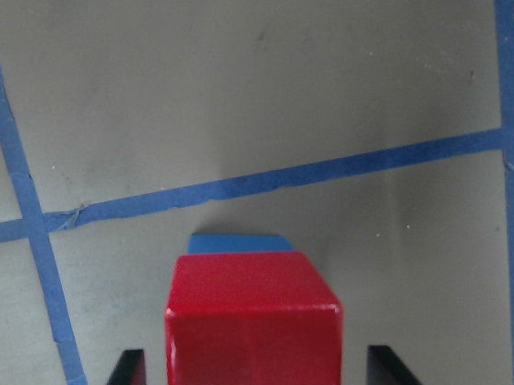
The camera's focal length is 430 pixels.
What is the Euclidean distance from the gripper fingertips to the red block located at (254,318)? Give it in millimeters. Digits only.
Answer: 47
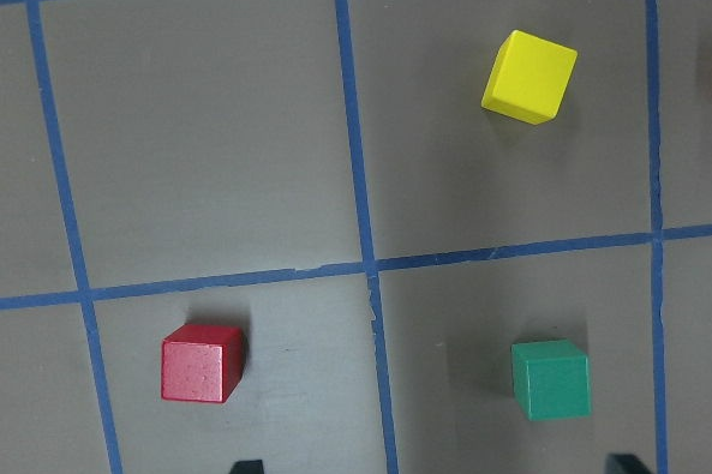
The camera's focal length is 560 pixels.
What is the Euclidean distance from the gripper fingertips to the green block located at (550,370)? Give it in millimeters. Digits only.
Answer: 292
